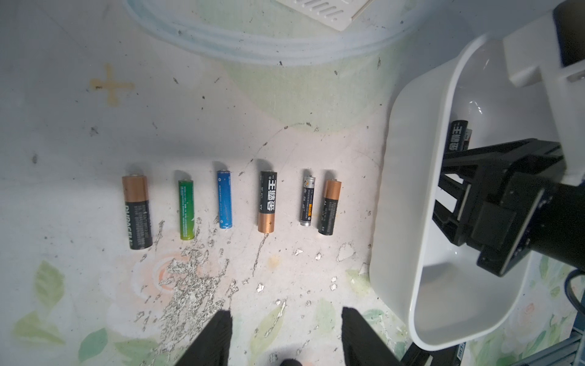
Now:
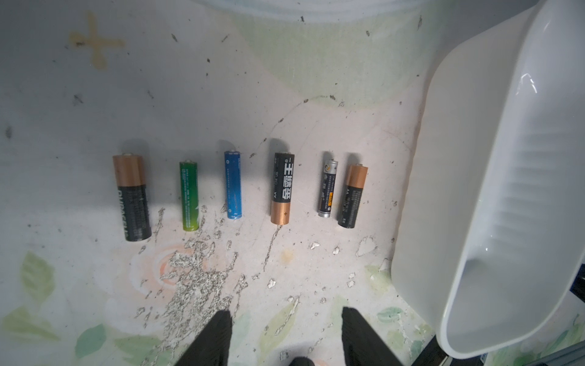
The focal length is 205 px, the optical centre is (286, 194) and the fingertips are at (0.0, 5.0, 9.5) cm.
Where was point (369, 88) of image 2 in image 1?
[340, 116]
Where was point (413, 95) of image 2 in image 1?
[378, 120]
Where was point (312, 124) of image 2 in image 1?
[292, 147]
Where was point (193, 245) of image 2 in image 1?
[189, 253]
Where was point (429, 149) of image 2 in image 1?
[393, 166]
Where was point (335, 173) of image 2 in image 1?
[313, 187]
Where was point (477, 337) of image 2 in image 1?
[447, 332]
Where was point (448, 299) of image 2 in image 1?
[412, 297]
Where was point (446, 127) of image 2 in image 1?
[404, 147]
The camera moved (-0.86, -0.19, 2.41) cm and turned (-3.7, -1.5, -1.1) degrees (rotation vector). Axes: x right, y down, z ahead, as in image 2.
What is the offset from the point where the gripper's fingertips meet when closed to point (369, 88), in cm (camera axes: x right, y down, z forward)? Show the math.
In image 1: (340, 116)
Lens distortion: small
With the camera's turn undone = (340, 116) rotated by (3.7, 1.5, 1.1) degrees = (349, 101)
Shift in x = 349 - 369 = -20 px
Pixels from centre = 349 - 286 = 63 px
Depth = (focal length × move right - pixels from centre × move ahead) / shift = (205 × (-0.86) - 63 × 2.41) / (-20) = (-176.3 - 151.83) / (-20) = -328.13 / (-20) = 16.4 cm
Right of the camera ≈ 6.7 cm
Down from the camera ≈ -7.9 cm
From the fingertips = (right, down, depth) - fingertips = (6.7, -7.9, 16.4) - (0.0, 5.0, 9.5) = (6.7, -12.9, 6.9) cm
If I closed now, would that point be between the fingertips? no
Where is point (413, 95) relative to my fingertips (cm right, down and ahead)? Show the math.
In image 1: (378, 120)
Lens distortion: small
With the camera's turn undone = (378, 120) rotated by (3.7, 1.5, 1.1) degrees = (389, 106)
Shift in x = 389 - 413 = -24 px
Pixels from centre = 389 - 286 = 103 px
Depth = (focal length × move right - pixels from centre × move ahead) / shift = (205 × (-0.86) - 103 × 2.41) / (-24) = (-176.3 - 248.23) / (-24) = -424.53 / (-24) = 17.7 cm
Right of the camera ≈ 11.0 cm
Down from the camera ≈ -8.0 cm
From the fingertips = (right, down, depth) - fingertips = (11.0, -8.0, 17.7) - (0.0, 5.0, 9.5) = (11.0, -13.0, 8.2) cm
If I closed now, would that point be between the fingertips? no
